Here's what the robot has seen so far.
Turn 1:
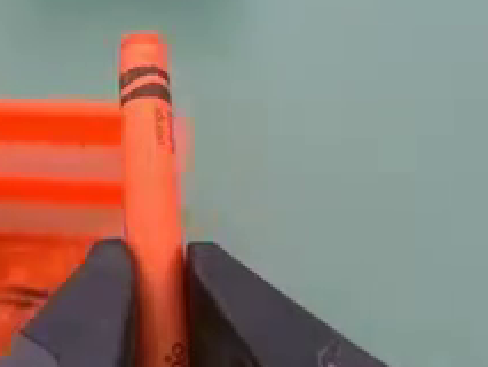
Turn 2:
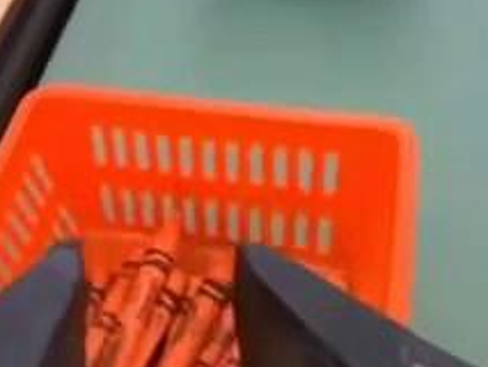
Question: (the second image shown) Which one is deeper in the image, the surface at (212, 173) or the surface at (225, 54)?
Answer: The surface at (225, 54).

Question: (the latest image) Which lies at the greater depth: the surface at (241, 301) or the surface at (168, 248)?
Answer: The surface at (168, 248).

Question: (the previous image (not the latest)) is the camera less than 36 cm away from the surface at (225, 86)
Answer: Yes.

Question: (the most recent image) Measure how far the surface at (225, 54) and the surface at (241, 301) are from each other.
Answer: 24.0 cm.

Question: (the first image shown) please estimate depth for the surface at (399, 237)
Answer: 25.6 cm.

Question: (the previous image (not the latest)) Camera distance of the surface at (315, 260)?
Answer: 25.0 cm.

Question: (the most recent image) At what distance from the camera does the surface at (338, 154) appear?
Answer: 23.1 cm.

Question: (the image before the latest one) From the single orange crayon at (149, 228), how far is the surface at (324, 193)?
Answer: 16.7 cm.

